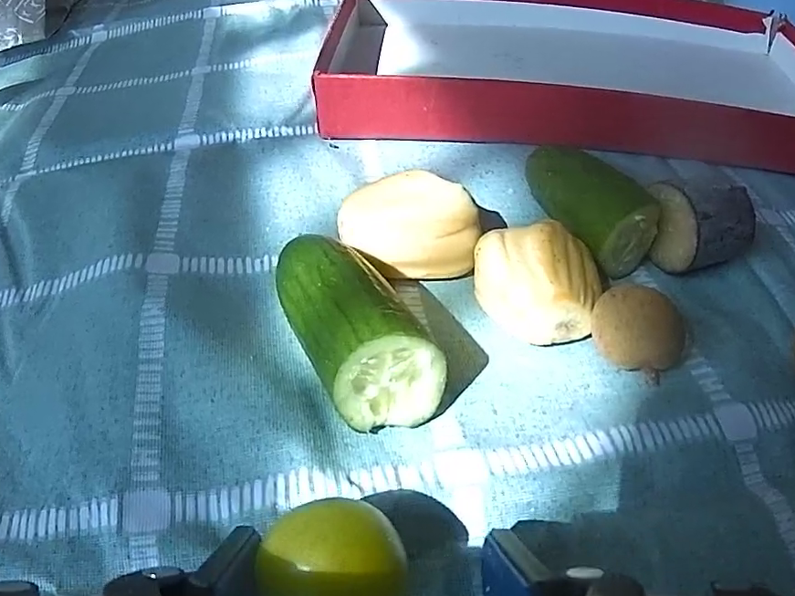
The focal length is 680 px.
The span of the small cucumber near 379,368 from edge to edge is 3.1 centimetres.
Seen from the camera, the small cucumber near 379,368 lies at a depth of 18.8 centimetres.
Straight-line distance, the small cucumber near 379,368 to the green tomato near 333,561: 6.5 centimetres.
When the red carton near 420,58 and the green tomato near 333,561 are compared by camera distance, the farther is the red carton.
